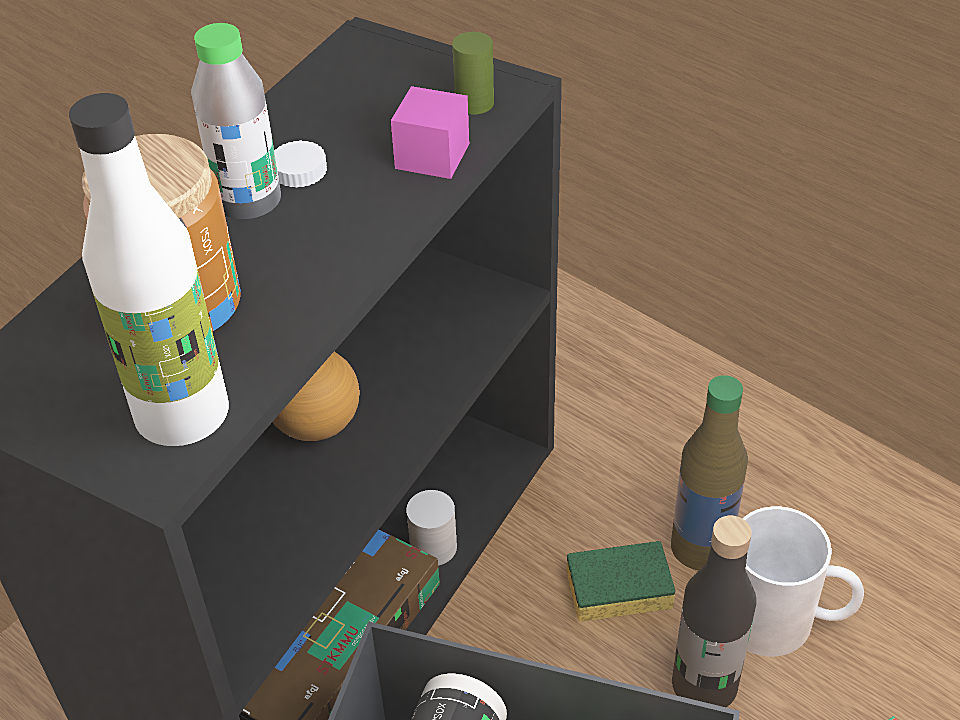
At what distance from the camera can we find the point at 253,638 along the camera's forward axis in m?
1.01

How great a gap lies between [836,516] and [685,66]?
205.0cm

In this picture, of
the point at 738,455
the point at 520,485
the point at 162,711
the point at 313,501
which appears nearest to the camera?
the point at 162,711

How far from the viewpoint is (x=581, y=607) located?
1.27m

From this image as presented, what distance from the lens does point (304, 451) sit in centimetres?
113.3

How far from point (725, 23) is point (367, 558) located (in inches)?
95.04

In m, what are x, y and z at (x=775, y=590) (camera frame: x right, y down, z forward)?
(0.257, 0.201, 1.185)

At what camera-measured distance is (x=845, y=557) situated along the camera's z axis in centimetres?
133.4

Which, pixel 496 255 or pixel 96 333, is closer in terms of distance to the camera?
pixel 96 333

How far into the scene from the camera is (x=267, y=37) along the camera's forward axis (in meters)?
3.36

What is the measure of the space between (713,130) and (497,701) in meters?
2.19

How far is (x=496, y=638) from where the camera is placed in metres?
1.28

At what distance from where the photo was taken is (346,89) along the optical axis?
1102 millimetres

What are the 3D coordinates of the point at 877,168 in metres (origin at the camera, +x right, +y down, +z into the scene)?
(0.860, -0.414, 2.946)

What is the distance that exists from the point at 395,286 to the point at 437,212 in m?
0.28

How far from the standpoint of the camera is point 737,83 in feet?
10.42

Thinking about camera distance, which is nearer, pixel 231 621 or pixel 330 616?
pixel 231 621
